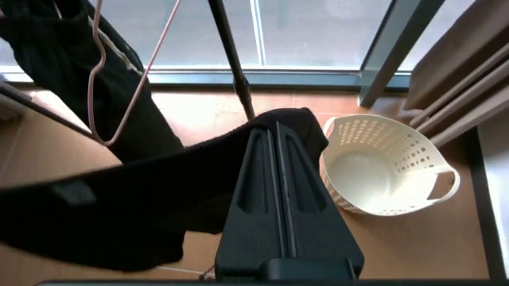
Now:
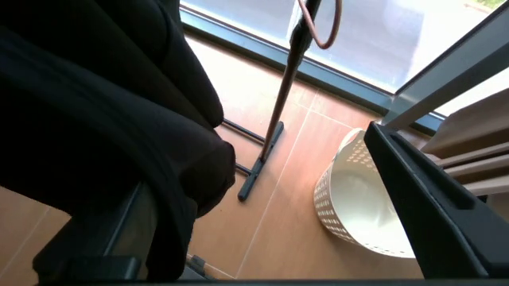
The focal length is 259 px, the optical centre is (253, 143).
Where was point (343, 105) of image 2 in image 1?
[319, 97]
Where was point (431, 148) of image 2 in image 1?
[410, 103]
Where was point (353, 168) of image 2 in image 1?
[349, 148]
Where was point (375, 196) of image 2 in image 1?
[378, 165]
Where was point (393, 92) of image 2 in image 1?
[358, 69]
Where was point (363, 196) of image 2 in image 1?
[368, 170]
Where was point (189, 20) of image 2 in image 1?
[163, 79]
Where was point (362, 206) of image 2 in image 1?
[370, 178]
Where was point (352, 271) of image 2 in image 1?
[384, 239]
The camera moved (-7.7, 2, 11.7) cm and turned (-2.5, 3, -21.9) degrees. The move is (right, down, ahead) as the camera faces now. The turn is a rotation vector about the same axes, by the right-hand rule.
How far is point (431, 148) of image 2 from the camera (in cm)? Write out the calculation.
Same point in image 1: (410, 103)
Lens distortion: small
With the camera's turn undone = (410, 103) rotated by (2.5, -3, 21.9) degrees = (398, 150)
Disparity in x = 398 − 431 = -33 px
Pixels from centre = 398 − 253 = 145 px
Depth = (focal length × move right − pixels from centre × move ahead) / disparity = (259 × (-7.7) − 145 × 11.7) / (-33) = (-1994.3 − 1696.5) / (-33) = -3690.8 / (-33) = 111.8 cm
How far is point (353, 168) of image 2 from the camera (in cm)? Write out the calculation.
Same point in image 1: (349, 148)
Lens distortion: small
With the camera's turn undone = (349, 148) rotated by (2.5, -3, 21.9) degrees = (327, 169)
Disparity in x = 327 − 353 = -26 px
Pixels from centre = 327 − 253 = 74 px
Depth = (focal length × move right − pixels from centre × move ahead) / disparity = (259 × (-7.7) − 74 × 11.7) / (-26) = (-1994.3 − 865.8) / (-26) = -2860.1 / (-26) = 110.0 cm
